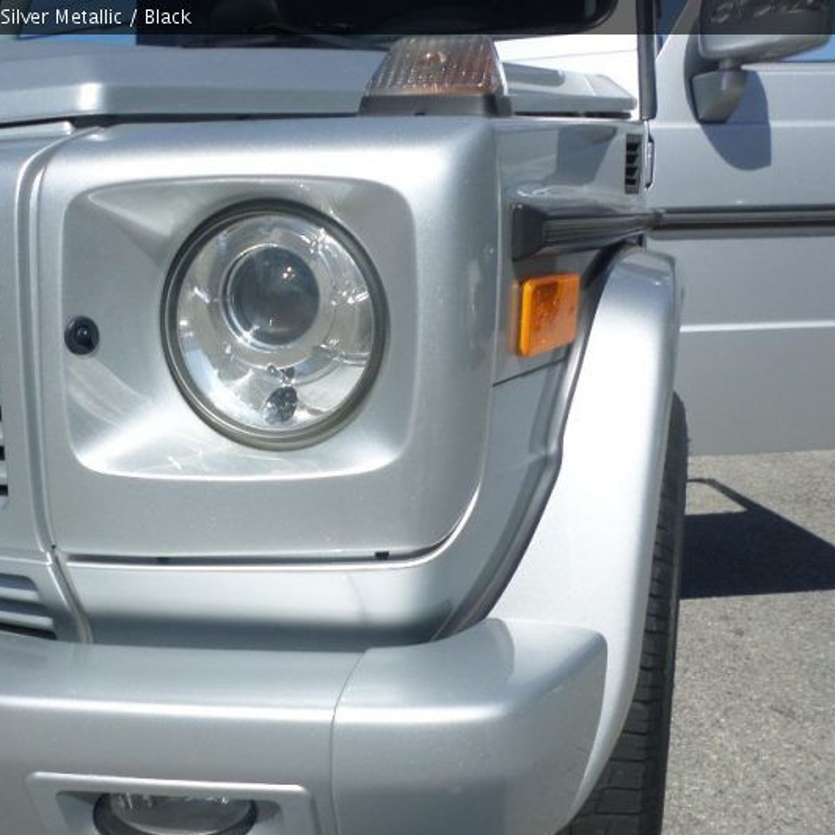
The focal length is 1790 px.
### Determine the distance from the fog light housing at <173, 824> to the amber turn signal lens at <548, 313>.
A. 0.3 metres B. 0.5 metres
B

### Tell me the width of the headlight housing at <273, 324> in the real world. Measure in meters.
0.2 metres.

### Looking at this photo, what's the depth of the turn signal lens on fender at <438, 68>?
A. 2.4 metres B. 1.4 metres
B

